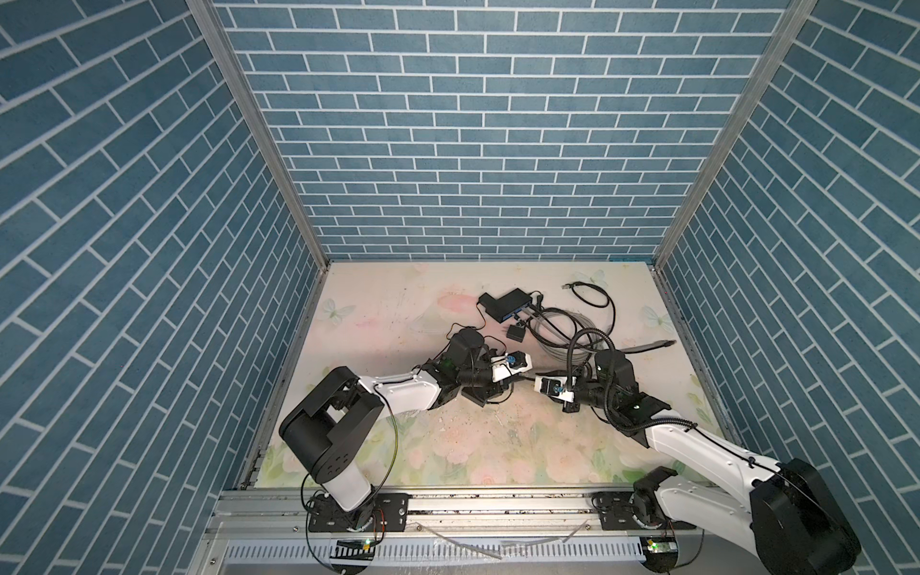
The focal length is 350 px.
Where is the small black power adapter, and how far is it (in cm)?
(515, 332), 103.7 cm
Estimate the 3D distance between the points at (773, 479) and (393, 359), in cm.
85.1
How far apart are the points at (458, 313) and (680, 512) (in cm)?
71.3
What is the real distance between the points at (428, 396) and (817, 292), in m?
0.78
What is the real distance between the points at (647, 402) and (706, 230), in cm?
64.4
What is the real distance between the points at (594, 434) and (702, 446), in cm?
36.7
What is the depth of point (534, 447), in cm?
84.5
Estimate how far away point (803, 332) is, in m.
0.72
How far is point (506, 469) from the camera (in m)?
0.81
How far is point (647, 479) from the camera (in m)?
0.68
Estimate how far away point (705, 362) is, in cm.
104.4
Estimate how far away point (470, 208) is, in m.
1.11
